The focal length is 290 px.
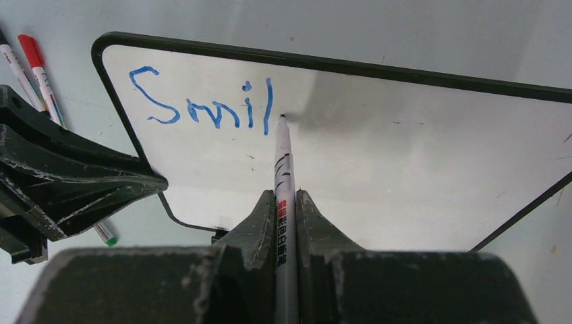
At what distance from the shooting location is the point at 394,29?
0.324 meters

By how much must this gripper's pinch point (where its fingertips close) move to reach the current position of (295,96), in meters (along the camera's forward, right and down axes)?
(0.024, 0.005, -0.057)

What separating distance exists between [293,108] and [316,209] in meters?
0.085

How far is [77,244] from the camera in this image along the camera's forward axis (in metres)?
0.341

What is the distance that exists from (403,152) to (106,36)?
7.57 inches

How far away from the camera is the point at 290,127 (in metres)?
0.191

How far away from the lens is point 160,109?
19.4 cm

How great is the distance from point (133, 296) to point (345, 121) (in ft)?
0.541

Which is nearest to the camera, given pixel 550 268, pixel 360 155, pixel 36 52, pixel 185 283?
pixel 185 283

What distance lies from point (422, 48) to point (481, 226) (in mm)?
199

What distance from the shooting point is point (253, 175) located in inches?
9.17

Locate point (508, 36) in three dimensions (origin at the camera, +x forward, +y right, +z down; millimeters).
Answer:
(317, 243, -140)

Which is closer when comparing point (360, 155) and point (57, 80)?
point (360, 155)

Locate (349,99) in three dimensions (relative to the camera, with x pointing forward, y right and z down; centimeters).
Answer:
(16.9, 3.5, -3.7)

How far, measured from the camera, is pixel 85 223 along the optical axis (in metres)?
0.227

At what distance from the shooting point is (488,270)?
1.32 inches

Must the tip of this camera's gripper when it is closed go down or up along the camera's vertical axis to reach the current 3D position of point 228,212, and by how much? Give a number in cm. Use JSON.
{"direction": "down", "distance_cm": 3.0}

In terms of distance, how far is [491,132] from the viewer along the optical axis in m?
0.172

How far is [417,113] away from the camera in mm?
170

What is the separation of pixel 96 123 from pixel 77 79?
0.191ft

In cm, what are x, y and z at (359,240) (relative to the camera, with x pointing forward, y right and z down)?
(28.7, 7.0, 7.6)

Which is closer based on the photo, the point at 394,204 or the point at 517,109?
the point at 517,109

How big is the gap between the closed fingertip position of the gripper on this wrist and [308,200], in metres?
0.027

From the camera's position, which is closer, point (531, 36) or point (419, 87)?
point (419, 87)

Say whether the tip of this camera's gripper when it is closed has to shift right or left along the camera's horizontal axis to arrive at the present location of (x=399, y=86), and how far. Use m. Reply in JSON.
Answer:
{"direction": "right", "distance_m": 0.062}

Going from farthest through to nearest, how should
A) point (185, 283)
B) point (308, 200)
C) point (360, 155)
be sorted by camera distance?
point (360, 155) > point (308, 200) > point (185, 283)

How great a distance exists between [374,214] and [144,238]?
10.24 inches
